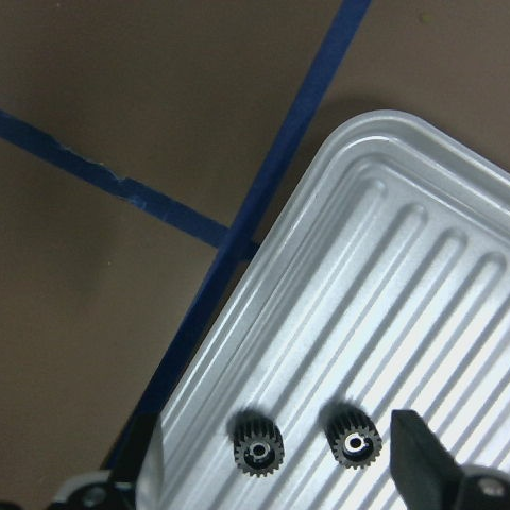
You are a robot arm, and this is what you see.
<question>Find the offset of the ribbed metal tray near (x=394, y=244) from the fingertip point, expressed in the gripper frame. (in millimeters)</question>
<answer>Right: 53 mm, up: 56 mm, forward: 53 mm</answer>
